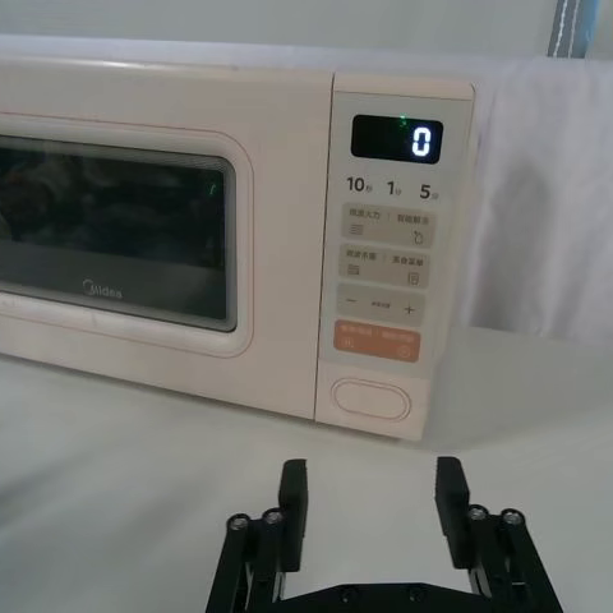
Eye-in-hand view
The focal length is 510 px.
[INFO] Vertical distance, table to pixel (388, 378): 6.1 centimetres
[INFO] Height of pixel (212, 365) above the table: 4.3 centimetres
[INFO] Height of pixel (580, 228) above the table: 11.1 centimetres
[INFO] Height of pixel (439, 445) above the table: 0.0 centimetres
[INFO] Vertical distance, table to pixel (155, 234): 13.7 centimetres
